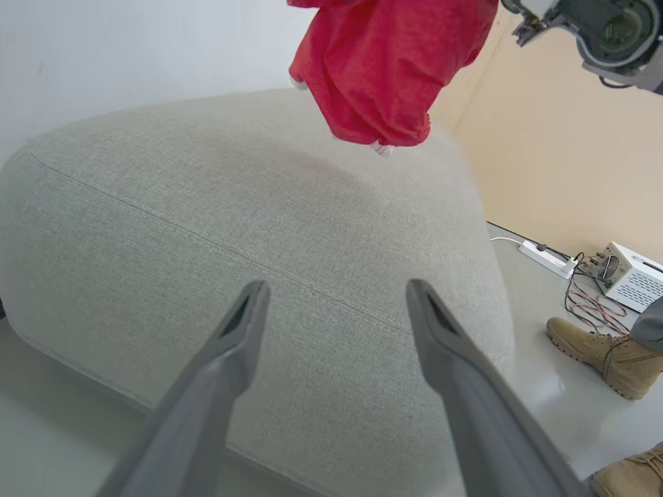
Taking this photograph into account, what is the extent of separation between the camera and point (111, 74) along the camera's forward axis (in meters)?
0.511

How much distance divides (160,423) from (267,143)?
382mm

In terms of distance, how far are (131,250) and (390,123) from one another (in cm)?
24.3

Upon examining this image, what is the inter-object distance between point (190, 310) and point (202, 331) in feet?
0.069

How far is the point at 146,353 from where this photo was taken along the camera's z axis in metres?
0.308

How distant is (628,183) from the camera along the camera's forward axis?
122.3 centimetres

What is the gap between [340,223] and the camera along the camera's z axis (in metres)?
0.328

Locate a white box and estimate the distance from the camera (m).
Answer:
(637, 276), 1.122 m

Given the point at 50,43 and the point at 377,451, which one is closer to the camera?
the point at 377,451

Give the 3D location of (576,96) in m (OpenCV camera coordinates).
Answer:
(0.863, -0.538, 1.186)

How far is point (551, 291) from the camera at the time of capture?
1.135 m

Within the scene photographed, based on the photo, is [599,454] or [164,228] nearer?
[164,228]

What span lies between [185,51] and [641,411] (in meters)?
1.270

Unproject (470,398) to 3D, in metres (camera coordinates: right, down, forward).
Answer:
(0.028, 0.030, 0.065)

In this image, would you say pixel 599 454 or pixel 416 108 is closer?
pixel 416 108

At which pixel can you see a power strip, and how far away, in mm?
(543, 257), 1305 mm

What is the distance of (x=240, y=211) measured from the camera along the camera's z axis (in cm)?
30.5

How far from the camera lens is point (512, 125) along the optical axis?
4.233 ft

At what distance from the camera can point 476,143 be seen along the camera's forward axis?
1357mm
